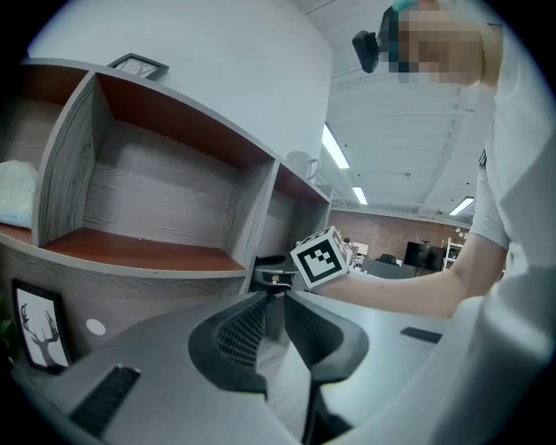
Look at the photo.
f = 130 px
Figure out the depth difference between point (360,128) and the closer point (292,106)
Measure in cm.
about 114.7 cm
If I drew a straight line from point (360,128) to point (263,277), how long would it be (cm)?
about 236.7 cm
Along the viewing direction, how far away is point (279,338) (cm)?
about 43.0 cm
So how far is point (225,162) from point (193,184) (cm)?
about 8.9 cm
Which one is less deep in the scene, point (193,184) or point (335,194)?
point (193,184)
